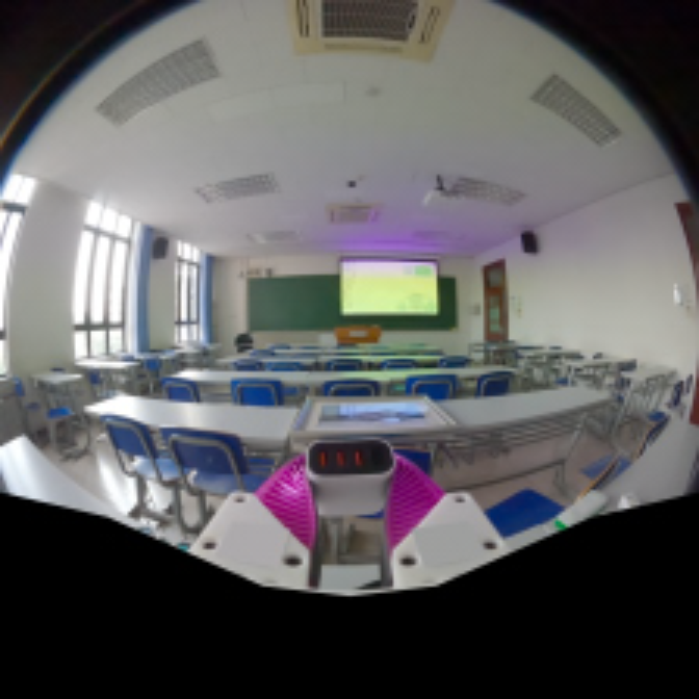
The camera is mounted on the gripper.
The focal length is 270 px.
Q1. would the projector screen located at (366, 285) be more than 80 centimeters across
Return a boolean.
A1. True

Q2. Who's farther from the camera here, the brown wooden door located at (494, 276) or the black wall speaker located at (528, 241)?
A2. brown wooden door

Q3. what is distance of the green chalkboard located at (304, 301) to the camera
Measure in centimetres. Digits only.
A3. 668.4

